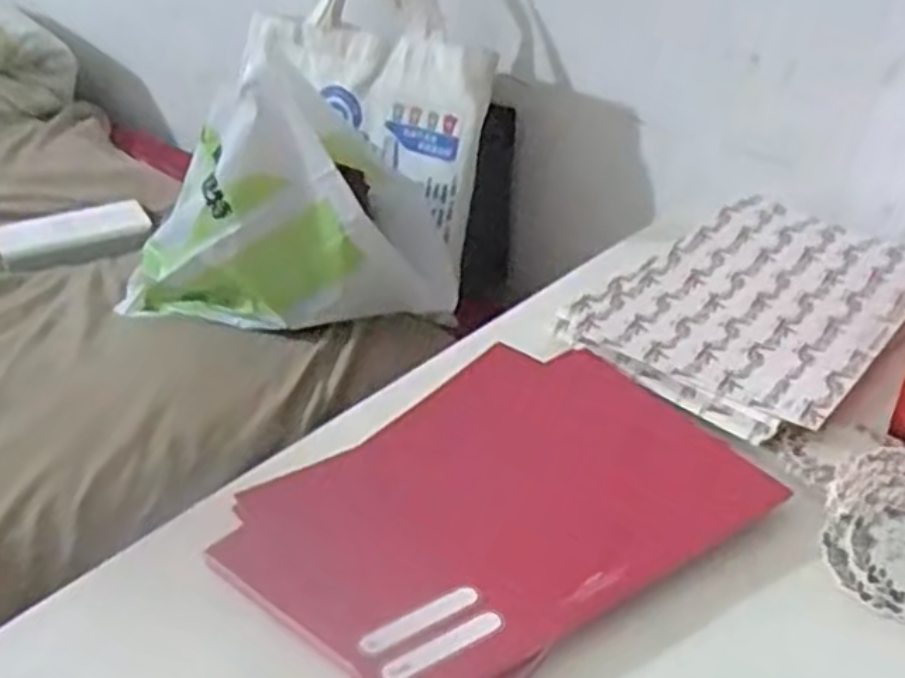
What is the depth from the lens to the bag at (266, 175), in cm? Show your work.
Edge pixels: (117, 304), (456, 304)
True span across the line of sight ~ 32.2 cm
Span in the image = 456 - 117 = 339 px
Focal length ~ 910 px
Depth = focal length * true span / span in the image = 910 * 32.2 / 339 = 86.4 cm
